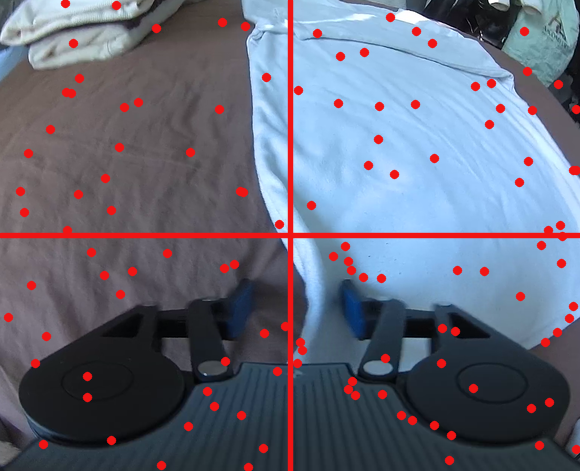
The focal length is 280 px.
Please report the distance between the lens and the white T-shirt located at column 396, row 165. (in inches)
8.3 in
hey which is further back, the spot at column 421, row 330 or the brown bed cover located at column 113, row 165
the brown bed cover located at column 113, row 165
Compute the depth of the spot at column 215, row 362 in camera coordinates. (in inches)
2.5 in
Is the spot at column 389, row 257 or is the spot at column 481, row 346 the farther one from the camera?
the spot at column 389, row 257
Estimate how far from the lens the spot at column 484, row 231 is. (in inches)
7.6 in
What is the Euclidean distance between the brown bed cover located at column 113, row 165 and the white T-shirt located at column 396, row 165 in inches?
9.2 in
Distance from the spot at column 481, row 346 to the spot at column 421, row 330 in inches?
1.1 in
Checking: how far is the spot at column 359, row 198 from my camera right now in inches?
7.5 in
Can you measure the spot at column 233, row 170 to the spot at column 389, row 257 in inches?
5.0 in
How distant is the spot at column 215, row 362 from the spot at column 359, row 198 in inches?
6.1 in
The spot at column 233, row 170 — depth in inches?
8.0 in
